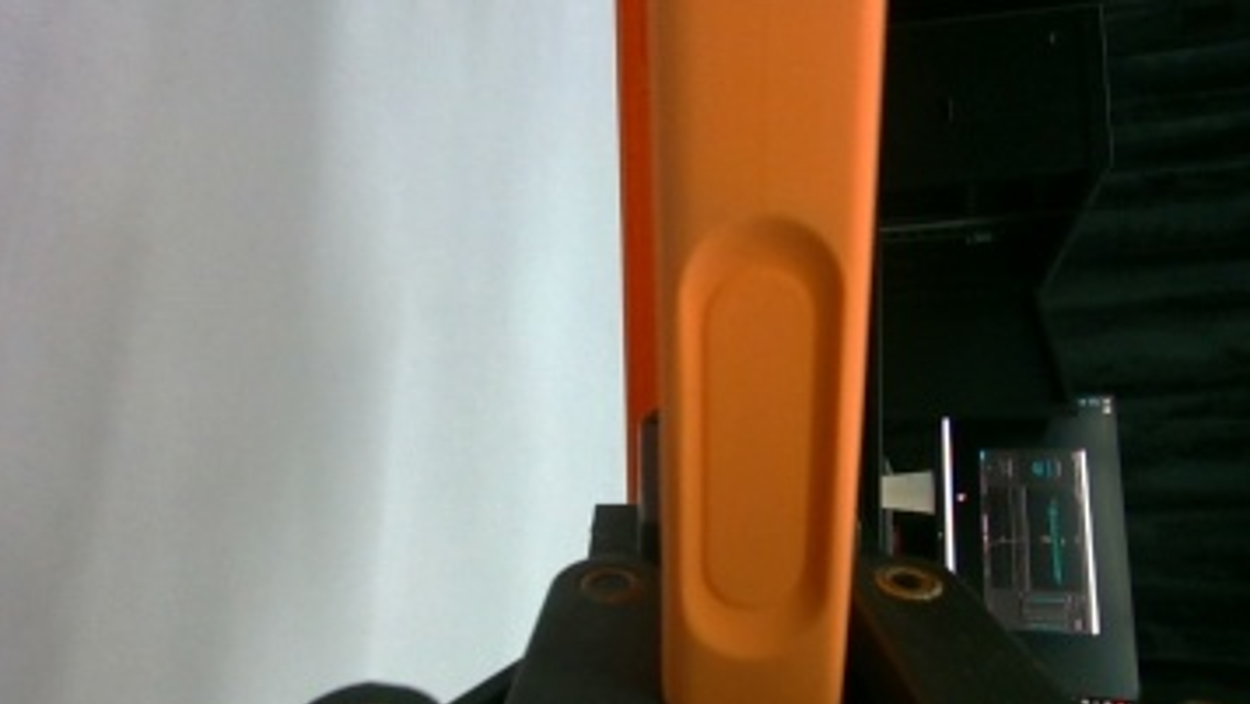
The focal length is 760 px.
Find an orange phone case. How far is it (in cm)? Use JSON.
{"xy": [765, 64], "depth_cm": 4.0}
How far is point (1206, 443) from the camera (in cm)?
184.3
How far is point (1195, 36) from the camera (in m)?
1.960
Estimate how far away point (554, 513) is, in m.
0.278
